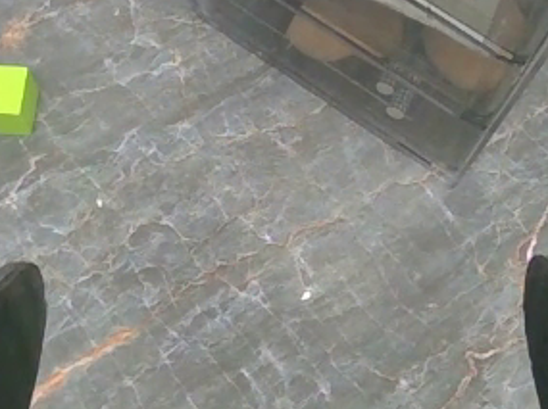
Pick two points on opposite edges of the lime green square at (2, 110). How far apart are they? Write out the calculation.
Real size ~ 3.2 cm
Edge pixels: (1, 134), (6, 67)
Apparent size = sqrt((6 - 1)**2 + (134 - 67)**2) = 67 px
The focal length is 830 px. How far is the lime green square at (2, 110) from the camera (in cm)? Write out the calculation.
Depth = focal length * real size / apparent size = 830 * 3.2 / 67 = 39.6 cm
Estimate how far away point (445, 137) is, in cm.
37.9
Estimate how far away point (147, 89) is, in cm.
41.9
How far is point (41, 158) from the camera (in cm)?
40.1
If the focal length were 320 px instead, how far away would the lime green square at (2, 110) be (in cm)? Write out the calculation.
Depth = focal length * real size / apparent size = 320 * 3.2 / 67 = 15.3 cm
